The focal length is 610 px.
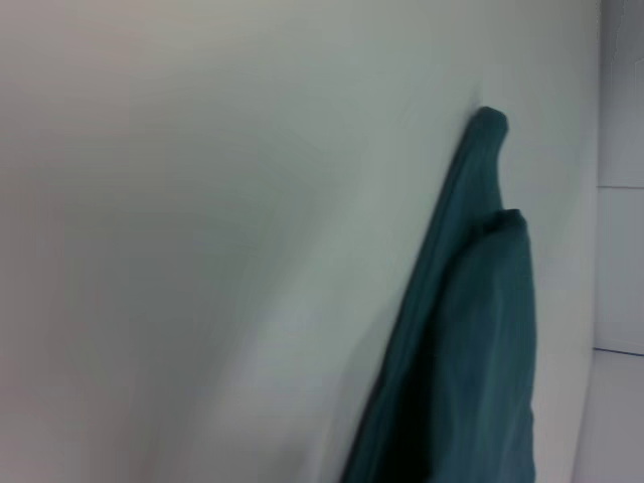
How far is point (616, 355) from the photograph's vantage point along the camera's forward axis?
117.3 centimetres

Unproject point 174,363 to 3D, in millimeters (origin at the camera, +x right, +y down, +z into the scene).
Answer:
(-29, 25, 129)

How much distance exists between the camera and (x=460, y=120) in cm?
29.7

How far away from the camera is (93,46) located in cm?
10.4

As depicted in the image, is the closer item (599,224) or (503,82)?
(503,82)

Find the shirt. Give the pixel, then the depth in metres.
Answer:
(473,343), 0.252 metres

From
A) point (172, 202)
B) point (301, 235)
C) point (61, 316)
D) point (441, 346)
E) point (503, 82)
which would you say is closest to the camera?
point (61, 316)

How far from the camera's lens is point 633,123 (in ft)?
2.991

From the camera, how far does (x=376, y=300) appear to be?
22.2 centimetres

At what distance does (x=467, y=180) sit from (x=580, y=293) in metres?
0.680

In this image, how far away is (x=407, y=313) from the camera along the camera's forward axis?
0.801 feet

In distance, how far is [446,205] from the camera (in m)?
0.278

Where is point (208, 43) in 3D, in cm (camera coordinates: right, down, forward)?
(-2.2, -4.2, 12.9)

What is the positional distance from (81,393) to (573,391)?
3.057ft

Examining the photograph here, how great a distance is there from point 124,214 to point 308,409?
0.310 feet

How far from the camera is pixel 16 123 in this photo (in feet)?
0.304

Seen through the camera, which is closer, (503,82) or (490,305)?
(490,305)

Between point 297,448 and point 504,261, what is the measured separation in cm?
15.7
